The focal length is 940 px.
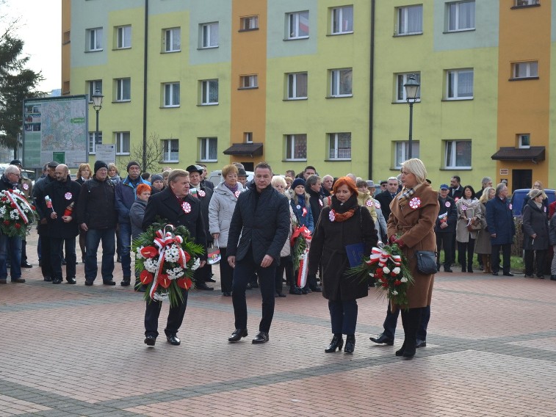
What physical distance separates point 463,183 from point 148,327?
101 ft

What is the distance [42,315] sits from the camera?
12.4m

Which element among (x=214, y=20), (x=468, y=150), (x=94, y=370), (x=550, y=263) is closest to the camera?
(x=94, y=370)

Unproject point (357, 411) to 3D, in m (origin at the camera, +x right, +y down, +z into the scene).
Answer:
(0.62, 1.59, 7.35)

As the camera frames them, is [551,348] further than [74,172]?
No

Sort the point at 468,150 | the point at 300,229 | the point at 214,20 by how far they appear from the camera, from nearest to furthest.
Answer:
the point at 300,229 → the point at 468,150 → the point at 214,20

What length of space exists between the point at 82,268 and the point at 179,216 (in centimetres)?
951

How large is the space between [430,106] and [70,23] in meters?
24.5

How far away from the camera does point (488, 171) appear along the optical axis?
38981 mm

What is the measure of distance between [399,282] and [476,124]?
31.0 meters

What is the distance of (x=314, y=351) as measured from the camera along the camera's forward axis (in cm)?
1004

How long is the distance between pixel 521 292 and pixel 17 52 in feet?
175

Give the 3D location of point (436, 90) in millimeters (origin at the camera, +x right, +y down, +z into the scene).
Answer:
(6800, -5053, 40305)

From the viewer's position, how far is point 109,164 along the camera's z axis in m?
18.0

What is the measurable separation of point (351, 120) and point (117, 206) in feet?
90.6

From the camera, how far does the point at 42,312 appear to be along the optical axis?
498 inches

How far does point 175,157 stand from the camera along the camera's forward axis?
50.2 meters

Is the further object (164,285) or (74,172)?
(74,172)

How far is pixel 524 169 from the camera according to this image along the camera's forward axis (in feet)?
125

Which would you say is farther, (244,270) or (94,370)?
(244,270)

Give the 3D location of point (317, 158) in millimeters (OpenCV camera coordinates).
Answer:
(1863, -2364, 44209)

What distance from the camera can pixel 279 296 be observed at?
49.8ft

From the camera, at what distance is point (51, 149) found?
3251 cm
